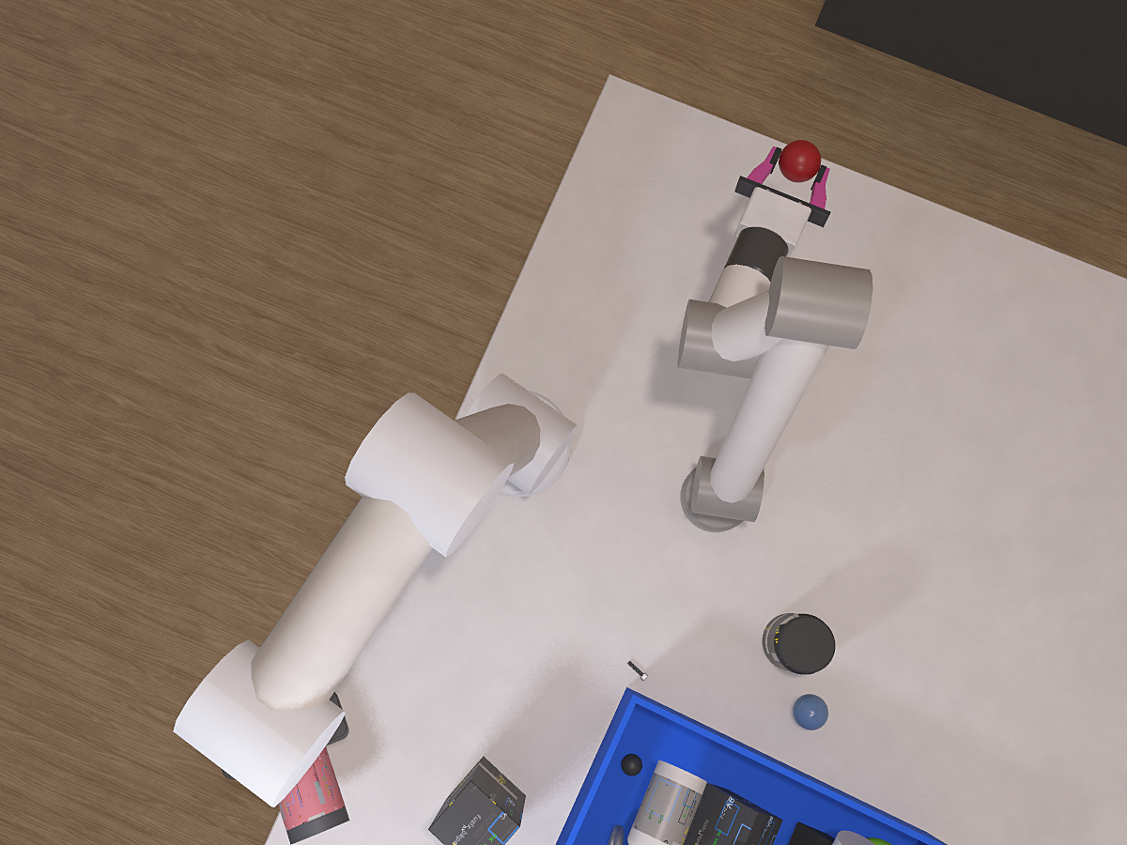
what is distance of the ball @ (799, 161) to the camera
1.10 metres
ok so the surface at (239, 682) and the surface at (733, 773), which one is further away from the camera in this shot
the surface at (733, 773)
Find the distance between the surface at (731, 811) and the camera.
1.24 metres
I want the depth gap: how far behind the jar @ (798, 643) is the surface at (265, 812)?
0.83 metres
